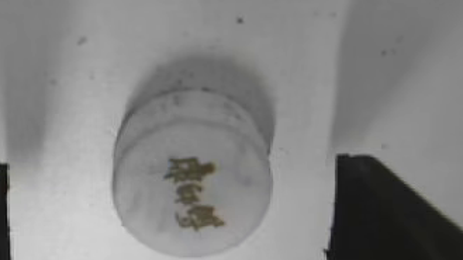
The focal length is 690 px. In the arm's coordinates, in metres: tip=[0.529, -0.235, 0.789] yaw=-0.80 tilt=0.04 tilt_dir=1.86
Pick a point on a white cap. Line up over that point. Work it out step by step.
White cap: pixel (193, 177)
Going straight down, the gripper lands at: (175, 209)
Offset right in the picture ≈ 0.003 m
Offset up in the picture ≈ 0.007 m
Picture right, in the arm's axes = (cos(yaw), sin(yaw)) = (cos(-0.80), sin(-0.80)) = (0.697, -0.717)
Picture up, in the arm's axes = (-sin(yaw), cos(yaw)) = (0.717, 0.697)
Move = offset right × picture right + offset up × picture up = 0.003 × (0.697, -0.717) + 0.007 × (0.717, 0.697) = (0.007, 0.003) m
New position = tip + move = (0.529, -0.235) + (0.007, 0.003) = (0.536, -0.232) m
Distance to move = √(0.007² + 0.003²) = 0.008 m
Lined up before the move (within 0.02 m)? 0.008 < 0.02, so yes
